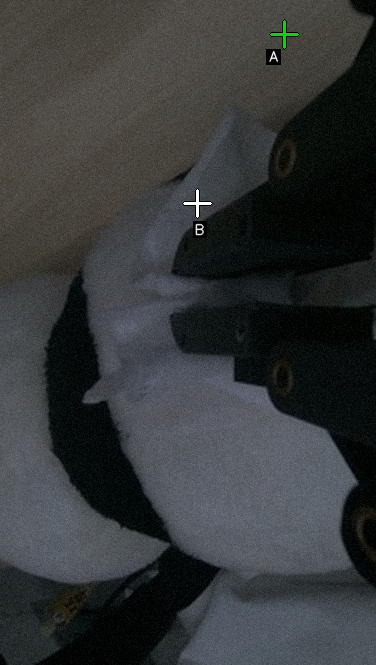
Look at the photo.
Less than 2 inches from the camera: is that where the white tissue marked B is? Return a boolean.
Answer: False
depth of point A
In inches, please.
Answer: 8.0 inches.
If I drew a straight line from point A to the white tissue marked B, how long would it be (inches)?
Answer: 5.5 inches.
